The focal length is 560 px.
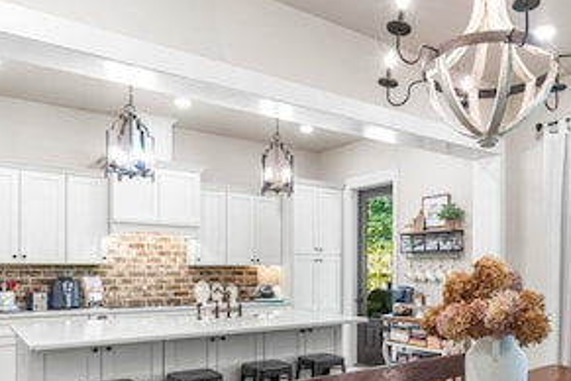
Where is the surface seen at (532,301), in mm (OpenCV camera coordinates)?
(813, 360, 1684)

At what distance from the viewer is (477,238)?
4.88 meters

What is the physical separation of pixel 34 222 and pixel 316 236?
2944mm

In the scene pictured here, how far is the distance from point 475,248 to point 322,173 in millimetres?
3079

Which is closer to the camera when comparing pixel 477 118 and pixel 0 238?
pixel 477 118

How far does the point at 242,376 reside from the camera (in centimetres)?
397

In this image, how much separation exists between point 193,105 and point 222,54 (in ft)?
8.17

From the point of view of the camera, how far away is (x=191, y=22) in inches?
131

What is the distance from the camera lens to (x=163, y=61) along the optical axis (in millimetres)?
3154

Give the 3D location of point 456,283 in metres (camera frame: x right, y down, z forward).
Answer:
(0.58, 0.31, 1.78)

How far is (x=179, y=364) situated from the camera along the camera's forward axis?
153 inches

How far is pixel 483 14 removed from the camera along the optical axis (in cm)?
206

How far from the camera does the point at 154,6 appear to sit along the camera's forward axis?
3.24 metres

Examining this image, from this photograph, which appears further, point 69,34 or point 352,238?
point 352,238

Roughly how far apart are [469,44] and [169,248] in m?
5.18

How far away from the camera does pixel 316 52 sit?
12.4ft

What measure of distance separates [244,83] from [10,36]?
3.64 ft

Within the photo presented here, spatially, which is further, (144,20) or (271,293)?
(271,293)

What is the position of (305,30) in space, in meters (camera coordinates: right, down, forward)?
(0.16, -0.99, 3.76)

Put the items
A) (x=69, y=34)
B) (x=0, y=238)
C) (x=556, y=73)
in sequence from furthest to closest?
1. (x=0, y=238)
2. (x=69, y=34)
3. (x=556, y=73)

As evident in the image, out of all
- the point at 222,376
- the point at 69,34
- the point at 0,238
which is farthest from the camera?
the point at 0,238

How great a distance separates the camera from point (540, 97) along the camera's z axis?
2031 millimetres

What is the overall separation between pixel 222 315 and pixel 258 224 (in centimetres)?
197
